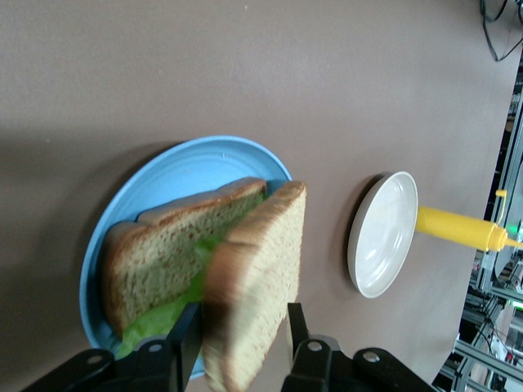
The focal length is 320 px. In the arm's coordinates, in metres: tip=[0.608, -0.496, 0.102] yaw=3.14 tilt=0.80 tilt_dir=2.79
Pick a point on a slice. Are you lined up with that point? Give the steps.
Slice: pixel (151, 261)
Going straight down, the gripper lands at: (241, 317)
Gap right in the picture ~ -0.008 m
Gap up in the picture ~ 0.001 m
Picture right, in the arm's axes = (cos(yaw), sin(yaw)) = (cos(3.14), sin(3.14)) = (-1.000, 0.002)
Picture up, in the arm's axes = (-sin(yaw), cos(yaw)) = (-0.002, -1.000)
Move = gap right * picture right + gap up * picture up = -0.008 * (-1.000, 0.002) + 0.001 * (-0.002, -1.000) = (0.008, -0.001) m
New position = tip + move = (0.608, -0.496) + (0.008, -0.001) = (0.616, -0.497) m
Length of the move = sqrt(0.008**2 + (-0.001)**2) = 0.008 m
Lined up (within 0.02 m)? 0.008 < 0.02, so yes
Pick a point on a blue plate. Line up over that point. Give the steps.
Blue plate: pixel (200, 165)
Going straight down, the gripper lands at: (241, 317)
Gap right in the picture ~ 0.048 m, ignoring height (the point only appears left of the landing spot because of the viewpoint)
Gap up in the picture ~ 0.057 m
Picture right, in the arm's axes = (cos(yaw), sin(yaw)) = (cos(3.14), sin(3.14)) = (-1.000, 0.002)
Picture up, in the arm's axes = (-sin(yaw), cos(yaw)) = (-0.002, -1.000)
Move = gap right * picture right + gap up * picture up = 0.048 * (-1.000, 0.002) + 0.057 * (-0.002, -1.000) = (-0.048, -0.057) m
New position = tip + move = (0.608, -0.496) + (-0.048, -0.057) = (0.560, -0.553) m
Length of the move = sqrt((-0.048)**2 + (-0.057)**2) = 0.075 m
Lined up before the move (within 0.02 m)? 0.075 >= 0.02, so no
